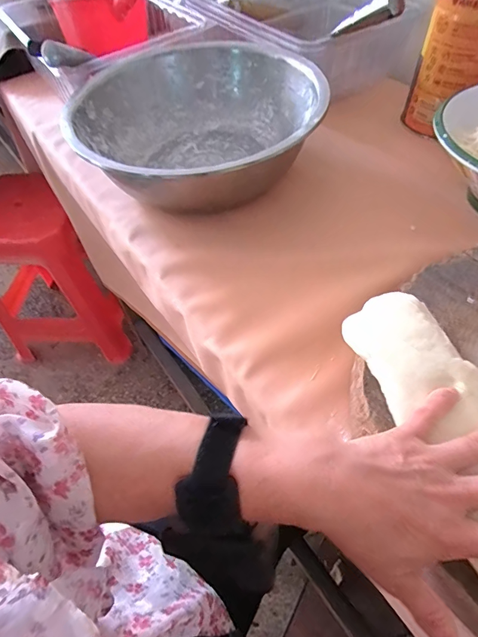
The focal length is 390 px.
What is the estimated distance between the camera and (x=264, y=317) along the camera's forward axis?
0.420 metres

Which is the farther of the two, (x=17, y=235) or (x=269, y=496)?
(x=17, y=235)

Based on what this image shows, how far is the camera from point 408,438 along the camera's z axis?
25.6 centimetres

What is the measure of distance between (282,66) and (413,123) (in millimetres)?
224

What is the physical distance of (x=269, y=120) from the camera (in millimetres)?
626

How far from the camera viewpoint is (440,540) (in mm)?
219

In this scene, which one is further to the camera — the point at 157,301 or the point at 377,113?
the point at 377,113

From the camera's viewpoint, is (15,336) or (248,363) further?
(15,336)

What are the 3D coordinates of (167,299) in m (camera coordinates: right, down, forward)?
(-0.085, -0.022, 0.460)

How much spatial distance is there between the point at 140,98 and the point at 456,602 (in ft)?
2.334

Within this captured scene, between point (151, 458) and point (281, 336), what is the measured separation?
21.0 centimetres

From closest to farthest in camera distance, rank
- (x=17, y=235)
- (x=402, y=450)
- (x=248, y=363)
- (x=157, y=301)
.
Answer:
(x=402, y=450), (x=248, y=363), (x=157, y=301), (x=17, y=235)

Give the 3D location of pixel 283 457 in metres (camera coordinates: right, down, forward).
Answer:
(0.026, 0.081, 0.225)

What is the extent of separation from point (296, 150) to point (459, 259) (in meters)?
0.256

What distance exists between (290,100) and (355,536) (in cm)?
58.1

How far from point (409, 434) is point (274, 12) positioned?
2.617 feet

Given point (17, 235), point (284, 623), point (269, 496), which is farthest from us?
point (17, 235)

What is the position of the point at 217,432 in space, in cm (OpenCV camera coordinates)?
(-1.3, 6.9, 23.5)

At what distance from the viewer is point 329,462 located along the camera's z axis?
0.740 feet

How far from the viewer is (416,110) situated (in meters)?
0.596

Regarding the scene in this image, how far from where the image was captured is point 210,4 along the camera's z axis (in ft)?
2.296

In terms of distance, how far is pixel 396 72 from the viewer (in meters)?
0.713

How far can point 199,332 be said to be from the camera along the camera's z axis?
421 mm
